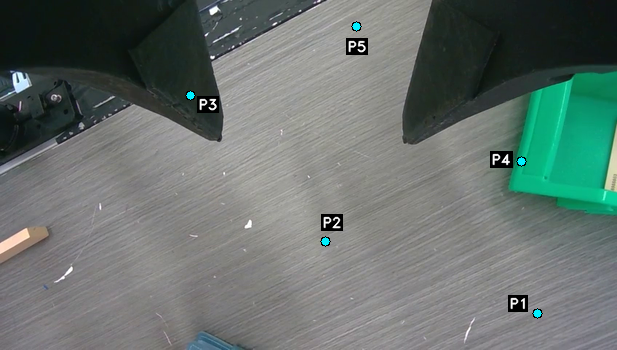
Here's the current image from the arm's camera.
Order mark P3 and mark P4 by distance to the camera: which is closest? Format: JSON {"answer": "mark P3"}
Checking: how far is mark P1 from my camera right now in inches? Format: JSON {"answer_in": 11.4}
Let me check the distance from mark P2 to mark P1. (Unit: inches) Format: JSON {"answer_in": 8.2}
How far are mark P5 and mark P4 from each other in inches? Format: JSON {"answer_in": 8.5}
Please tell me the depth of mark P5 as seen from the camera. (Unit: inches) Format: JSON {"answer_in": 13.6}
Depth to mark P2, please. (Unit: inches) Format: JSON {"answer_in": 12.8}
